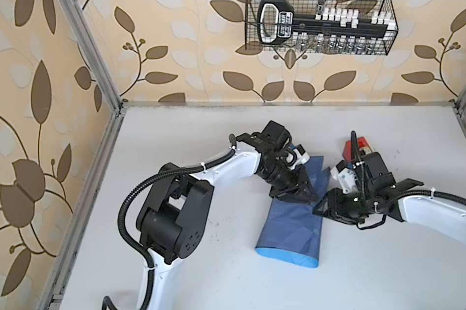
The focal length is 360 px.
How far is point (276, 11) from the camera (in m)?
0.825
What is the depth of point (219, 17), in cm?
101.6
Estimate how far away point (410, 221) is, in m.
0.645
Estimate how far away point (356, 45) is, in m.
0.892
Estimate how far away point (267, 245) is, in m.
0.848
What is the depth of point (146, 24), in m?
1.035
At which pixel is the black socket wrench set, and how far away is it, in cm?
(331, 30), 84.7 cm
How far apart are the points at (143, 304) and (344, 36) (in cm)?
70.7
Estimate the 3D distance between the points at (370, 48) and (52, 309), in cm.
97.6
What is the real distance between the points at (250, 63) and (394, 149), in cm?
51.5
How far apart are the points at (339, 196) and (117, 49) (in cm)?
78.3
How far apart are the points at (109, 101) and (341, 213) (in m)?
0.861
